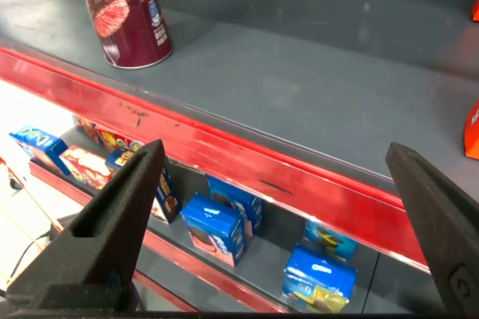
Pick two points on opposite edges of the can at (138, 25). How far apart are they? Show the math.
Actual size ≈ 5.8 cm
Edges: (99, 39), (162, 18)
Apparent size = √((162 - 99)² + (39 - 18)²) = 66 px
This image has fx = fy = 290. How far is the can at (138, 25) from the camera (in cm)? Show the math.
Depth = focal length × actual size / apparent size = 290 × 5.8 / 66 = 25.5 cm
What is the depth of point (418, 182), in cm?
9.9
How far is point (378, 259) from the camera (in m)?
0.56
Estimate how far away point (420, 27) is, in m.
0.30
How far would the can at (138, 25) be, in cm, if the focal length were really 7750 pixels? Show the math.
Depth = focal length × actual size / apparent size = 7750 × 5.8 / 66 = 681.1 cm
